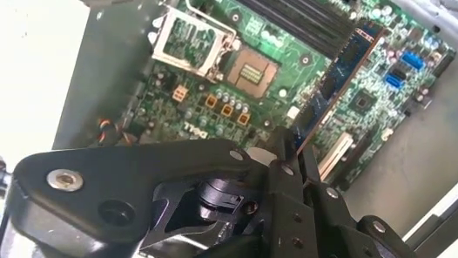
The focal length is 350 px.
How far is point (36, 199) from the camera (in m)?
0.064
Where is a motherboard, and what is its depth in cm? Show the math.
Pixel: (256, 29)
Edge pixels: (157, 31), (430, 93)
Apparent size = √((430 − 157)² + (93 − 31)²) = 280 px
Physical size ≈ 26.2 cm
Distance = focal length × physical size ÷ apparent size = 350 × 26.2 ÷ 280 = 32.8 cm
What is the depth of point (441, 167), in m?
0.276
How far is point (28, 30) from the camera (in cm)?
18.4
